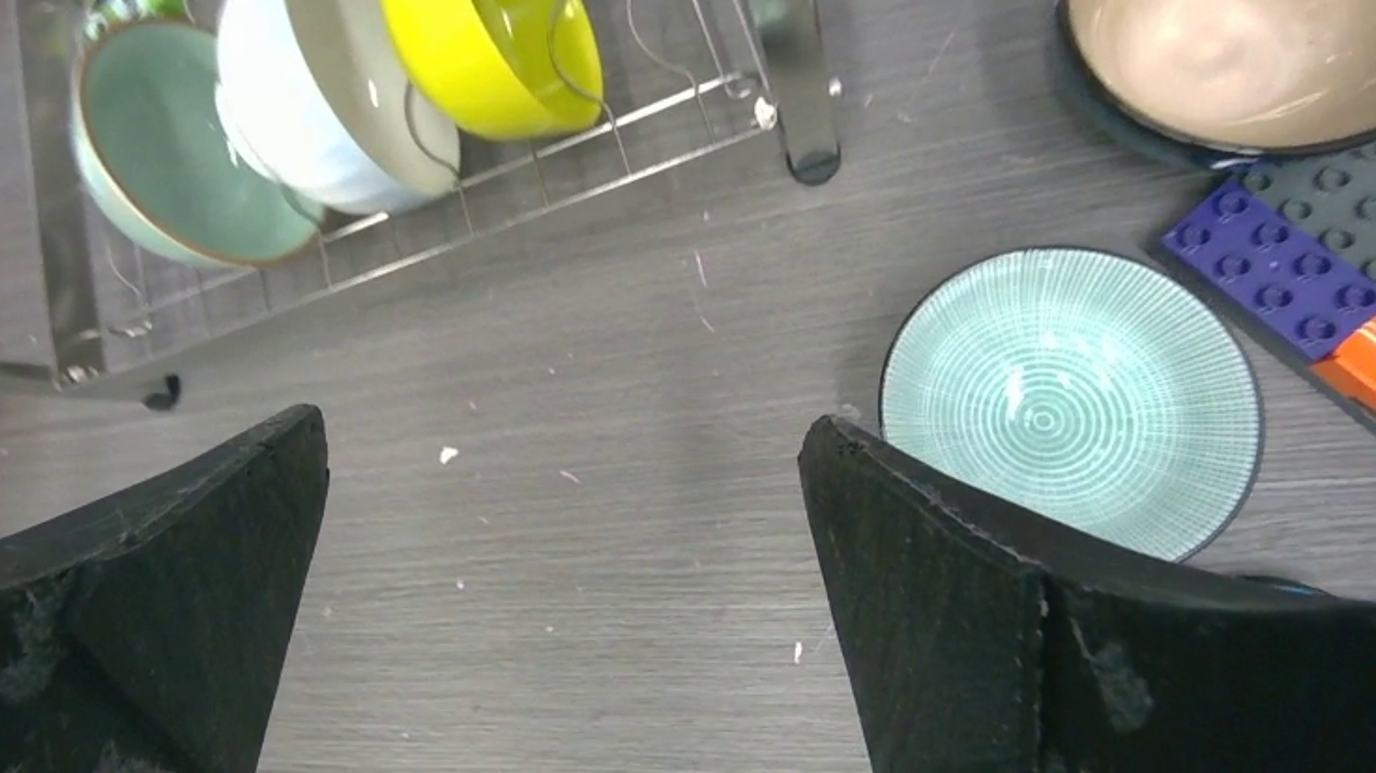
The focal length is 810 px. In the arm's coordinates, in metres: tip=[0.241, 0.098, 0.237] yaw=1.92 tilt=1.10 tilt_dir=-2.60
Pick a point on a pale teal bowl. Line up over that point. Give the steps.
Pale teal bowl: pixel (199, 210)
Spot straight below the gripper: (747, 466)
Offset right in the picture: about -0.233 m
Offset up in the picture: about 0.118 m
Picture right, in the arm's axes = (cos(yaw), sin(yaw)) = (cos(1.92), sin(1.92)) = (-0.342, 0.940)
Picture up, in the arm's axes = (-sin(yaw), cos(yaw)) = (-0.940, -0.342)
Move = offset right * picture right + offset up * picture up = -0.233 * (-0.342, 0.940) + 0.118 * (-0.940, -0.342) = (-0.031, -0.259) m
New position = tip + move = (0.241, 0.098) + (-0.031, -0.259) = (0.210, -0.161) m
Length of the move = sqrt((-0.031)^2 + (-0.259)^2) = 0.261 m
Already lined up (within 0.02 m)? 0.261 >= 0.02, so no
